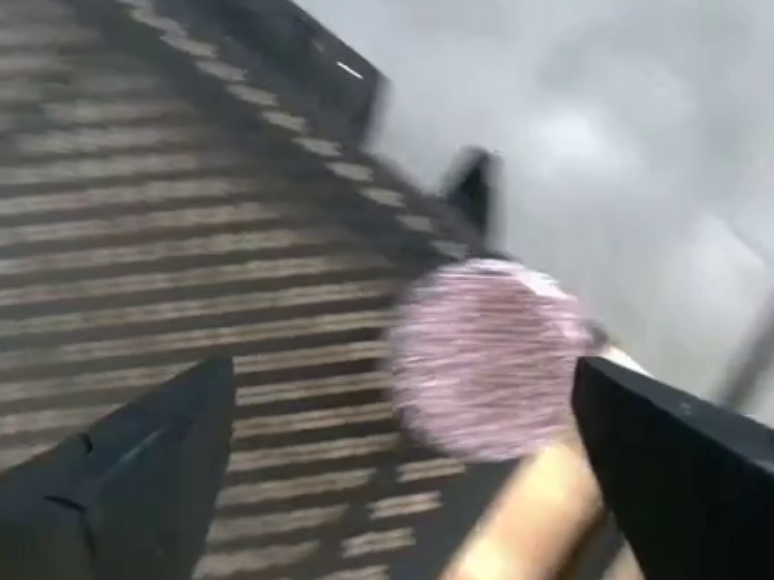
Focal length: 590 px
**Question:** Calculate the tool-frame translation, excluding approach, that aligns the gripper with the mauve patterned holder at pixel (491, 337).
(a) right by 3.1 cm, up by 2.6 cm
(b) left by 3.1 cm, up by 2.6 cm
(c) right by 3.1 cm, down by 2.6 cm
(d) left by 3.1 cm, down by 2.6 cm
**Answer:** c

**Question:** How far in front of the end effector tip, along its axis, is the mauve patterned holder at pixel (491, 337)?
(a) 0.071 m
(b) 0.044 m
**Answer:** a

